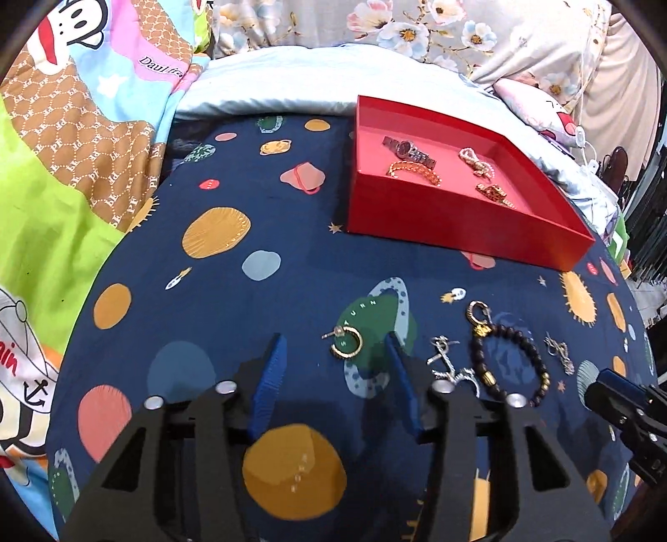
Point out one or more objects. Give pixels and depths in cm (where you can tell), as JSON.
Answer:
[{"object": "dark bead bracelet", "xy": [530, 343]}, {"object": "red box", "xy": [458, 233], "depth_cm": 16.7}, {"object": "gold hoop earring", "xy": [345, 343]}, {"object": "silver chain earring", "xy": [448, 362]}, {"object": "watch", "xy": [409, 151], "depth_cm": 25.9}, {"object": "colourful cartoon blanket", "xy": [62, 166]}]

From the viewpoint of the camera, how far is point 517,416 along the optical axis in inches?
2.11

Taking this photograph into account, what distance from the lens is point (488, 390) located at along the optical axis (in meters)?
0.12

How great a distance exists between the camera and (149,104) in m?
0.24

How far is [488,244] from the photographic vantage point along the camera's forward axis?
172mm

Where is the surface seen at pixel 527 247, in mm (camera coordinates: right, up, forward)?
(161, 20, 168)

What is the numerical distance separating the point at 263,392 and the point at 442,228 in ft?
0.49

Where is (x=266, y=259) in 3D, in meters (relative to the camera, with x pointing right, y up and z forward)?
(-0.043, 0.008, 0.159)

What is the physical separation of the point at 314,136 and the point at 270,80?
19.8 cm

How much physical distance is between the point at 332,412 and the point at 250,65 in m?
0.76

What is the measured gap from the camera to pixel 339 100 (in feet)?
1.01

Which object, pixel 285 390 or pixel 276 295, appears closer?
pixel 285 390

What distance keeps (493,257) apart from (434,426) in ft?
0.55

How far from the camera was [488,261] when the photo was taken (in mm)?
179

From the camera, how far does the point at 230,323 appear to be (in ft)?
0.42

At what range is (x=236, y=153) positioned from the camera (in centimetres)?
25.2

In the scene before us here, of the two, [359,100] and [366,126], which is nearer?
[359,100]

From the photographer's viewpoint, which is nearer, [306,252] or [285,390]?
[285,390]
